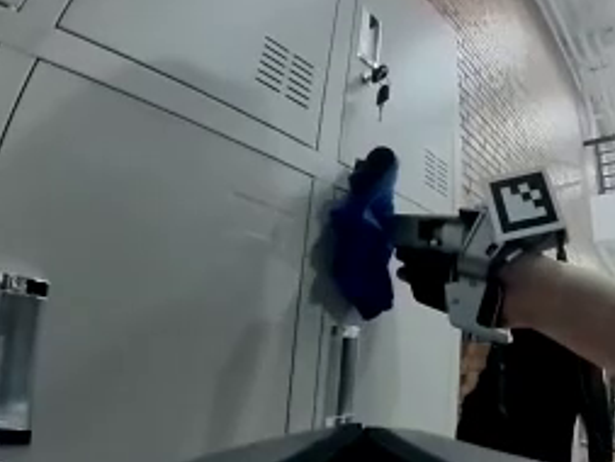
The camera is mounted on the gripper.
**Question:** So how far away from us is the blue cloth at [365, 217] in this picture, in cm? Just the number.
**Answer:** 36.9

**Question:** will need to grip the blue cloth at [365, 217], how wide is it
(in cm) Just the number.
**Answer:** 6.3

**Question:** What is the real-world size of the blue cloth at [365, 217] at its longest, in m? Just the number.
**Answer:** 0.167

